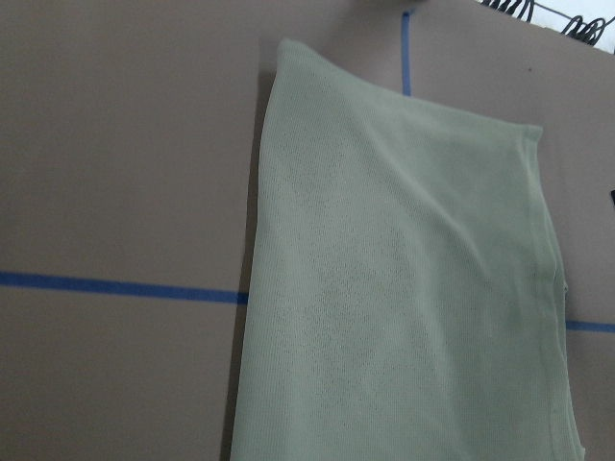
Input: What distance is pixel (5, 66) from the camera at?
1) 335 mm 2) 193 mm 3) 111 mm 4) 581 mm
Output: 1
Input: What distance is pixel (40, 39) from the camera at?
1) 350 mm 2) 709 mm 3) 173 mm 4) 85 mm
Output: 1
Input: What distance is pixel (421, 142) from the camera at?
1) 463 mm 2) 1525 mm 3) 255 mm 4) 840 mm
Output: 1
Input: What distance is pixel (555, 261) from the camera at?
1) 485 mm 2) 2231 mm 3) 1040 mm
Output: 1
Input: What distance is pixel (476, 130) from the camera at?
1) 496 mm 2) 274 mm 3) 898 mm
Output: 1
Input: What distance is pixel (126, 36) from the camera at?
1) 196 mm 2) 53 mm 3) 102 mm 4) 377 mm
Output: 4
